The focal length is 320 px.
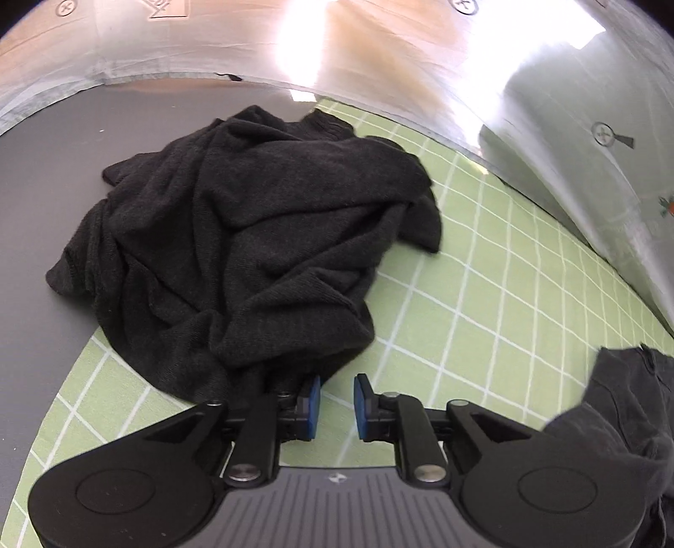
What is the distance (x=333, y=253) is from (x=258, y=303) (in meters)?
0.048

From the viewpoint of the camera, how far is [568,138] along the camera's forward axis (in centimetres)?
23.7

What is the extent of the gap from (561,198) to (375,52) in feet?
0.918

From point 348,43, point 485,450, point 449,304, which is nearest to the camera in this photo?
point 485,450

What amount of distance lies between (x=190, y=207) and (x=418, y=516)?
0.179 metres

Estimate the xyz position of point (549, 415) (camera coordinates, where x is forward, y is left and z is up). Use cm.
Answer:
(19.6, -16.8, -8.8)

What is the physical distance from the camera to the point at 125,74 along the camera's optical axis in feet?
0.920

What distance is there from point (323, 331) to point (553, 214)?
351 millimetres

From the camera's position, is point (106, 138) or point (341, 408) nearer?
point (341, 408)

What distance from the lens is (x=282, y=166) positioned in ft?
0.578

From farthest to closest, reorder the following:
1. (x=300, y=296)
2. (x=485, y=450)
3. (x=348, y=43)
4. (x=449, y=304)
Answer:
(x=348, y=43), (x=449, y=304), (x=300, y=296), (x=485, y=450)

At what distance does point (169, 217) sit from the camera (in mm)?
155

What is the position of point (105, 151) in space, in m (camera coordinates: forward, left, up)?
(0.239, 0.250, 0.165)

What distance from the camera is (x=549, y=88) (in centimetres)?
20.6

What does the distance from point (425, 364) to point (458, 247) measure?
115 millimetres

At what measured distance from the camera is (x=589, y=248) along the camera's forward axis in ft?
1.043

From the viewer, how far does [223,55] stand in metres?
0.303

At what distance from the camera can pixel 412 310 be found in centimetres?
21.4

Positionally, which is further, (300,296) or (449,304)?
(449,304)

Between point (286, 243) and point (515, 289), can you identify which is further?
point (515, 289)

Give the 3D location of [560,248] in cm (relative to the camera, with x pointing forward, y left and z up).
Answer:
(29.6, -26.2, 6.4)

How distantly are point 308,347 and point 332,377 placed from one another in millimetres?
36

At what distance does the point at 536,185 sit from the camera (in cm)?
30.6
